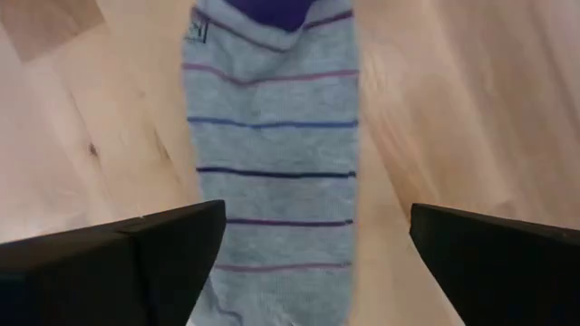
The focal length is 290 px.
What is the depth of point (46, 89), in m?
0.146
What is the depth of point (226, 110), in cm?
13.2
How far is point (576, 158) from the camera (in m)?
0.127
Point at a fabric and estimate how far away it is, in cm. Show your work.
Position in the image: (270, 77)
Edges: (197, 163), (355, 163)
Size in the image = 355 − 197 = 158 px
True size ≈ 7.3 cm
Distance from the camera = focal length × true size / size in the image = 290 × 7.3 / 158 = 13.4 cm
